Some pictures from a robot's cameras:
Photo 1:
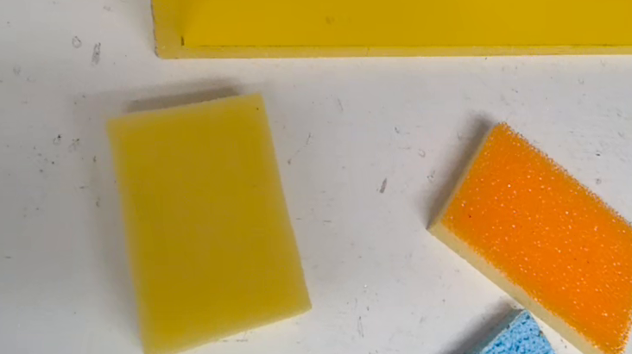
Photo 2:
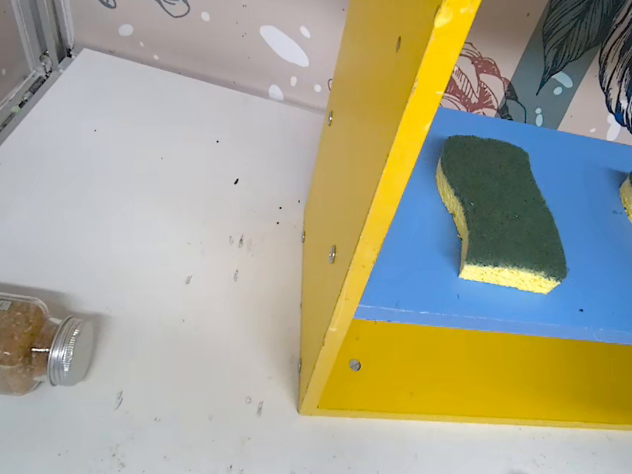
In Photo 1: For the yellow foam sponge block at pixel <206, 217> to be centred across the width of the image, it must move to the right.
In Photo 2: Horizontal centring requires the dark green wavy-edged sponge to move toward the left.
